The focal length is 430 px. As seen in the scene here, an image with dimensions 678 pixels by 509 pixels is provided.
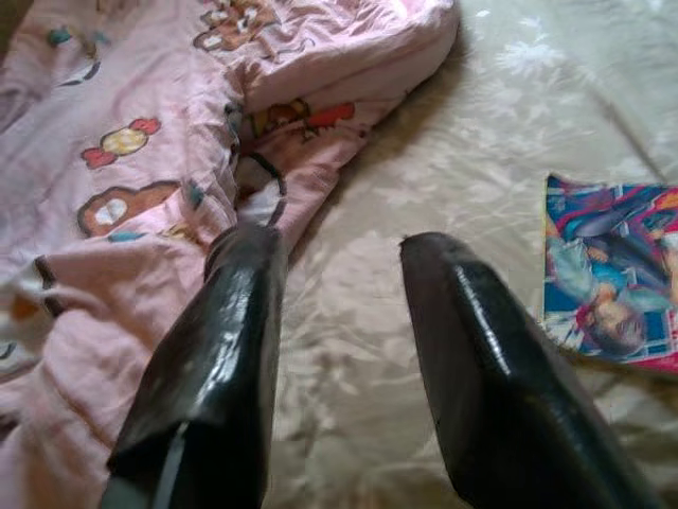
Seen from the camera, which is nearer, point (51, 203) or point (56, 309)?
point (56, 309)

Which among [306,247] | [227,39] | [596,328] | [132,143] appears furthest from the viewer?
[227,39]

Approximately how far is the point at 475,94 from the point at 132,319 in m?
0.429

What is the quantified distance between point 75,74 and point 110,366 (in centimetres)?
47.8

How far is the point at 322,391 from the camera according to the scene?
29.9 cm

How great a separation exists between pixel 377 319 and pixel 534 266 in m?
0.131

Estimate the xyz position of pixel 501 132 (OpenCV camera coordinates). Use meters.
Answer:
(0.173, -0.126, 0.444)

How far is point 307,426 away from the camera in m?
0.287

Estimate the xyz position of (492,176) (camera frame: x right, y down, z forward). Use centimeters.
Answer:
(14.8, -7.2, 40.6)

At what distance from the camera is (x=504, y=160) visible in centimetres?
41.7

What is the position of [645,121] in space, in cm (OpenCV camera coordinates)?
(31.3, -13.2, 42.4)

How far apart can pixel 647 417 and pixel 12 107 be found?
0.740 metres

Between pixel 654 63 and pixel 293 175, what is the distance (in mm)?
439

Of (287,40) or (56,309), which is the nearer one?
(56,309)

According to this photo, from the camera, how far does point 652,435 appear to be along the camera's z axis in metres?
0.257

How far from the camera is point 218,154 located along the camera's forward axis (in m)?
0.337

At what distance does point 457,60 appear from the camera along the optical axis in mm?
537

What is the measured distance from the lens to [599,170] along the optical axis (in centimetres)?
39.2

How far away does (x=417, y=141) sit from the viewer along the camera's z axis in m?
0.452

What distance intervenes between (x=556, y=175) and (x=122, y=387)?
389 mm

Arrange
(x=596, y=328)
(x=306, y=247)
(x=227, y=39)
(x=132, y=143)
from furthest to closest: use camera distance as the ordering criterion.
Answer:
1. (x=227, y=39)
2. (x=132, y=143)
3. (x=306, y=247)
4. (x=596, y=328)

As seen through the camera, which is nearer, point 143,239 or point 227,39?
point 143,239

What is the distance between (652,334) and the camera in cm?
27.9
